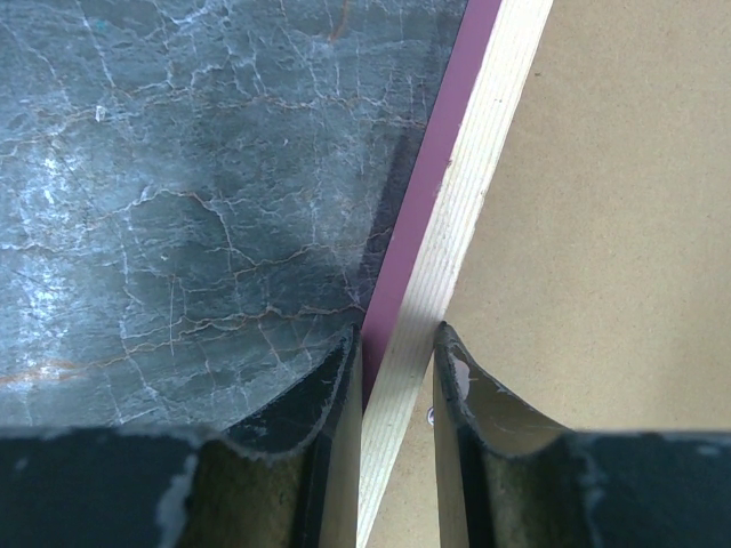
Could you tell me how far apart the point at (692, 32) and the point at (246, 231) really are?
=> 6.7in.
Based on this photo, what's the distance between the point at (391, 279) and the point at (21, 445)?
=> 4.3in.
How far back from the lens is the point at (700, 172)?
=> 7.4in.
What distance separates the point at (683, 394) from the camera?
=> 8.6in.
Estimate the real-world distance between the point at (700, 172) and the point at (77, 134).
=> 8.4in.
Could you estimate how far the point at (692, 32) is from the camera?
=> 6.6in.
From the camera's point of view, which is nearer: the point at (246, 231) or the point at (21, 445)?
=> The point at (21, 445).
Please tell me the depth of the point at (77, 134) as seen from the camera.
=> 4.7in.
